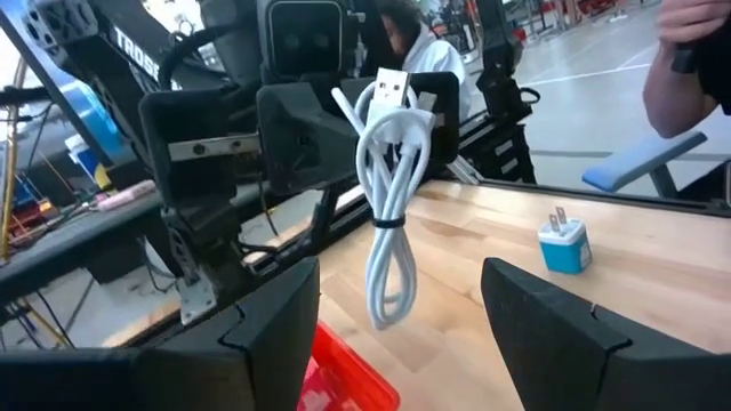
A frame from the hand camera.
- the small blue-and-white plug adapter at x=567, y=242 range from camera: 31 centimetres
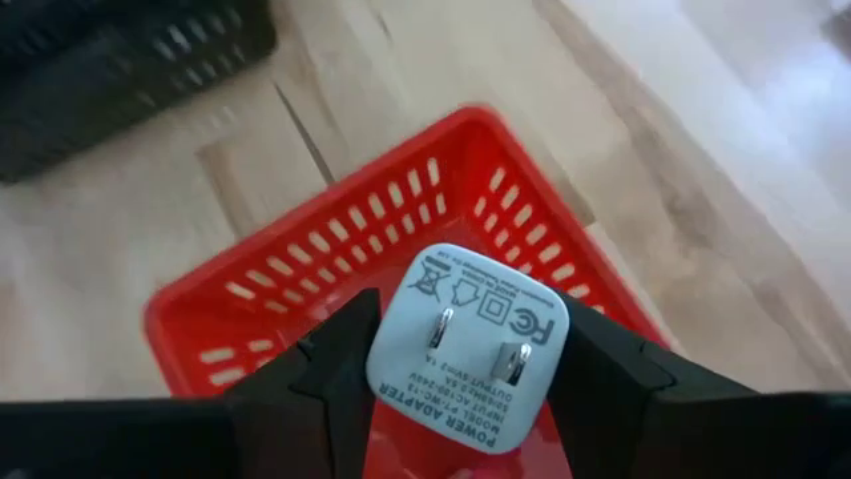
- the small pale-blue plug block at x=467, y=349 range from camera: 8 centimetres
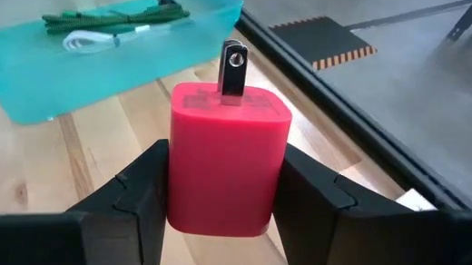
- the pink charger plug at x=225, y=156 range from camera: 9 centimetres
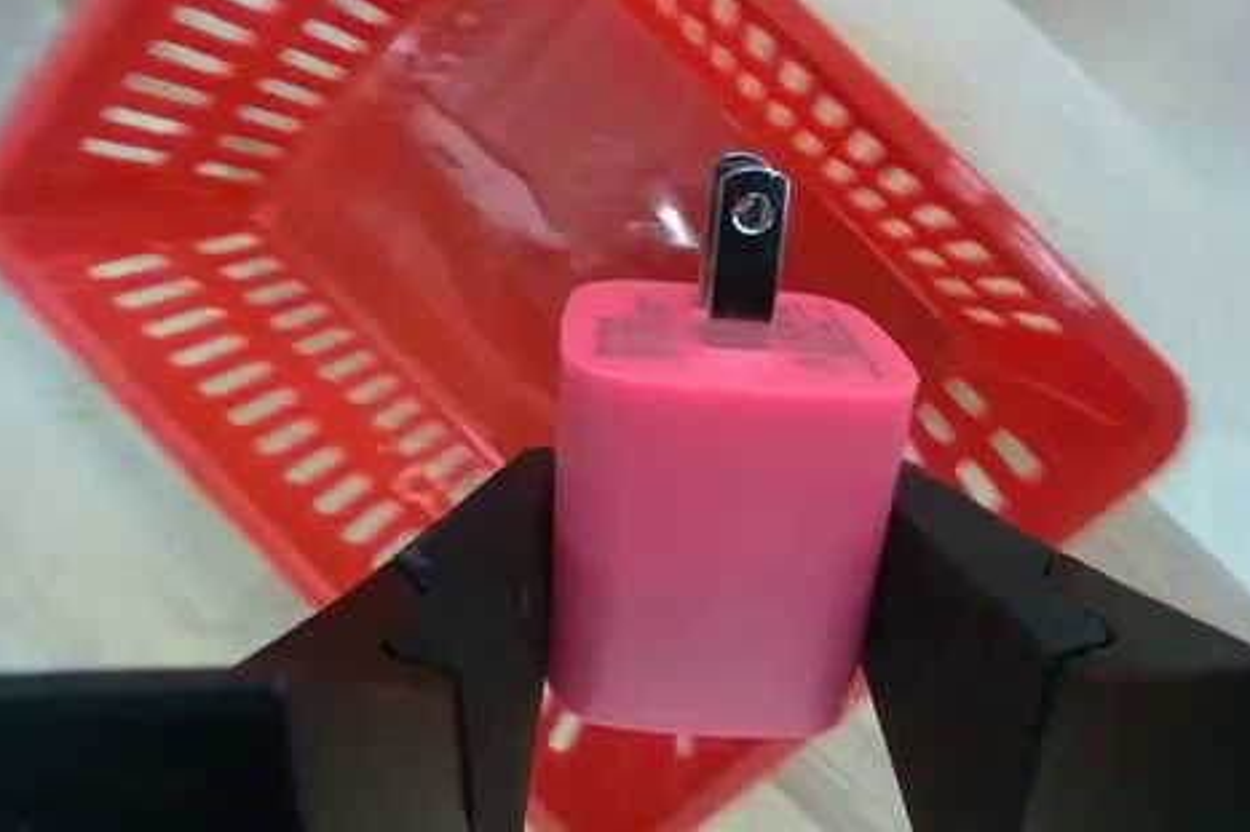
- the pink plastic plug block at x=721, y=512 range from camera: 9 centimetres
